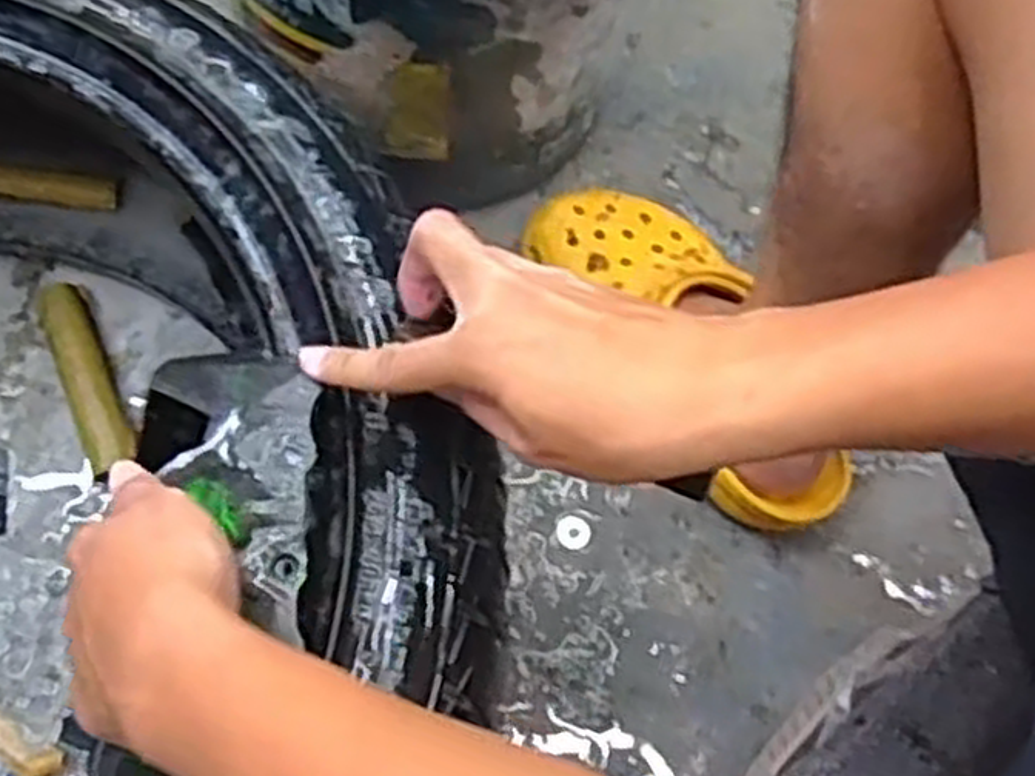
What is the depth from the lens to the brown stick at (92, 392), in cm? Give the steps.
Edge pixels: (50, 281), (113, 469)
Physical span parallel to the image plane ≈ 13.0 cm
Span in pixels = √((113 - 50)² + (469 - 281)²) = 198 px
Focal length ≈ 1130 px
Distance = focal length · physical span / span in pixels = 1130 · 13.0 / 198 = 74.2 cm
